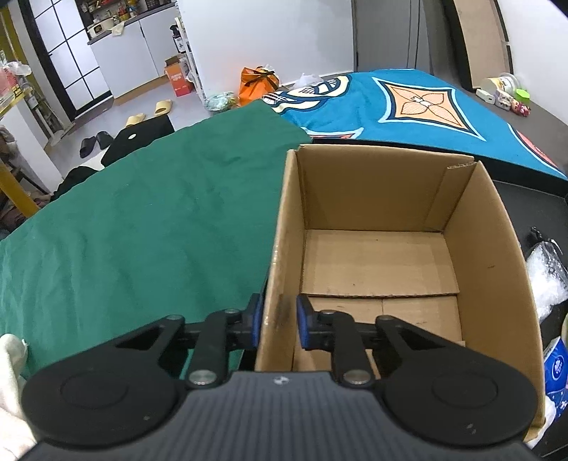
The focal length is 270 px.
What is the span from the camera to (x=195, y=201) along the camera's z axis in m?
0.30

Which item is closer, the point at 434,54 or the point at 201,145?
the point at 201,145

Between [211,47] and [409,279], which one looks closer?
[409,279]

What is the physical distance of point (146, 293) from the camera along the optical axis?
23.7 centimetres

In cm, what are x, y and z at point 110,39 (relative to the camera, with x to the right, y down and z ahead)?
(-135.3, -157.8, 132.7)

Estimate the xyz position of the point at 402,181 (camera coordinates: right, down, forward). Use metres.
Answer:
(0.091, -0.040, 0.177)

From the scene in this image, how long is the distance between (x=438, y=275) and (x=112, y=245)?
13.87 inches

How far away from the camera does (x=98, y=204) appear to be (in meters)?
0.34

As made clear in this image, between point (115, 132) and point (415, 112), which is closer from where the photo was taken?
point (415, 112)

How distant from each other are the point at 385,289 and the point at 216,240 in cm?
16.7

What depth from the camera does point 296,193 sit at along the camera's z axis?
0.18 metres

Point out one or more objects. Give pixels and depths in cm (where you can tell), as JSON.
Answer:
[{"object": "green cloth", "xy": [142, 220], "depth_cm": 29.8}, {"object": "open cardboard box", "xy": [284, 227], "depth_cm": 13.7}, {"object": "clear plastic bag", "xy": [546, 280]}, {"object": "teal patterned blanket", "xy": [408, 103], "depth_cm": 36.5}]

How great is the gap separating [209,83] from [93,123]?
1.40 meters

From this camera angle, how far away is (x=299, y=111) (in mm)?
381

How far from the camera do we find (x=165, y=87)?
5.787 ft

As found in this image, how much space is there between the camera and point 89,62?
1629 millimetres

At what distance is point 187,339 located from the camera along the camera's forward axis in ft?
0.29

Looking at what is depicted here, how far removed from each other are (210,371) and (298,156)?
153 mm
